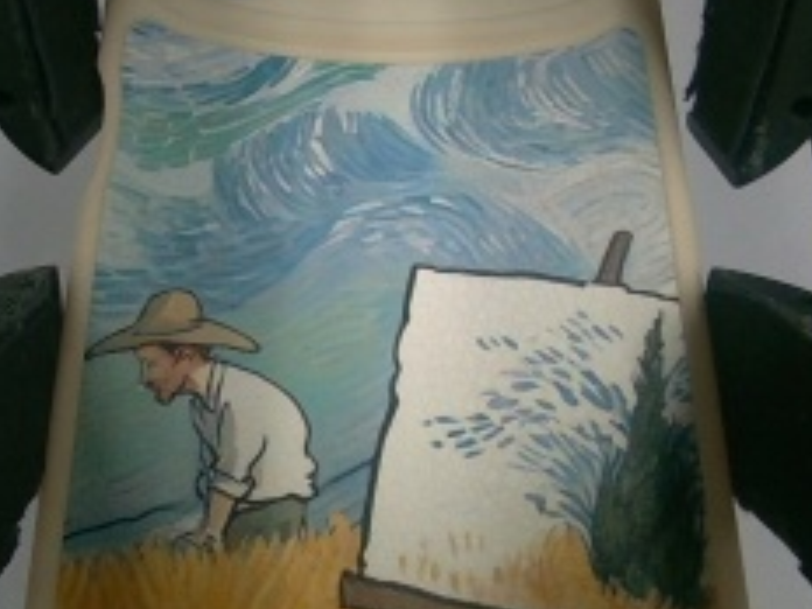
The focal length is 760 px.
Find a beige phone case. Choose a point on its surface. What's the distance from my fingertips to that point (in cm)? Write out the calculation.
Where the fingertips would meet: pixel (376, 309), depth ≈ 11.4 cm
Beige phone case: pixel (386, 453), depth ≈ 8.0 cm
Forward = object depth − fingertip depth = 8.0 − 11.4 = -3.4 cm
Right of the fingertips ≈ -0.2 cm
Down from the fingertips ≈ 1.3 cm
Total distance = √(forward² + right² + down²) = √((-3.4)² + (-0.2)² + 1.3²) = 3.6 cm
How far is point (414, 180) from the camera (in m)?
0.09
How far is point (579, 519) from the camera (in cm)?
7.8
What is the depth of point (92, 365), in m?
0.08
